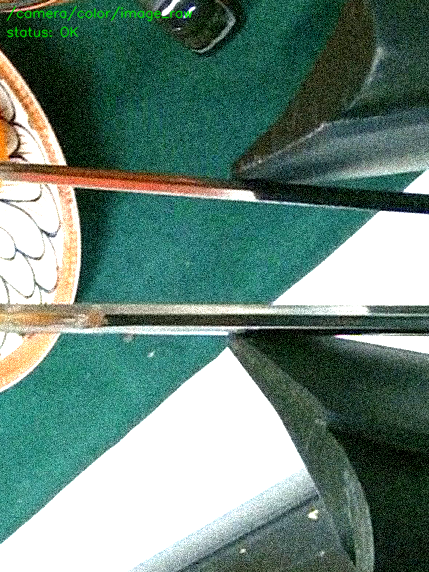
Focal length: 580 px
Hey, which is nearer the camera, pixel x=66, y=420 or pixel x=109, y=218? pixel x=109, y=218
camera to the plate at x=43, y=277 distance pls 24.7 centimetres
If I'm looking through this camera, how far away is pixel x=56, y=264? 23.7 centimetres
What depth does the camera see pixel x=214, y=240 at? 24.3 centimetres
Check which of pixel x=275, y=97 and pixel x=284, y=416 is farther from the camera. pixel x=275, y=97
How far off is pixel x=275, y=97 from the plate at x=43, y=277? 12.4 centimetres
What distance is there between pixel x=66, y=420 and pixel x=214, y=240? 13.9 centimetres
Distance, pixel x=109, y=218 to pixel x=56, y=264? 3.0 centimetres
